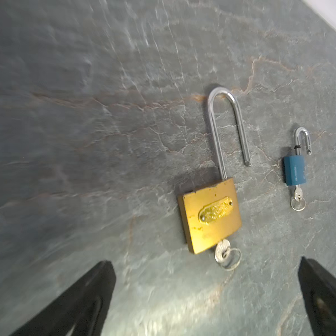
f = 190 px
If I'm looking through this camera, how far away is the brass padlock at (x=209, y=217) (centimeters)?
15.4 centimeters

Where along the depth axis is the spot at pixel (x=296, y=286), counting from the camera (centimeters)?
21.4 centimeters

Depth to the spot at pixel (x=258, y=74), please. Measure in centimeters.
20.9 centimeters

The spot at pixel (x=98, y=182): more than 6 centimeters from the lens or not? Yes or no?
yes

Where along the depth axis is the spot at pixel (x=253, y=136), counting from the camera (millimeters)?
200 millimeters

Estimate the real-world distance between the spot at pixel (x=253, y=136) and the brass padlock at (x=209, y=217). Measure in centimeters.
10.6 centimeters

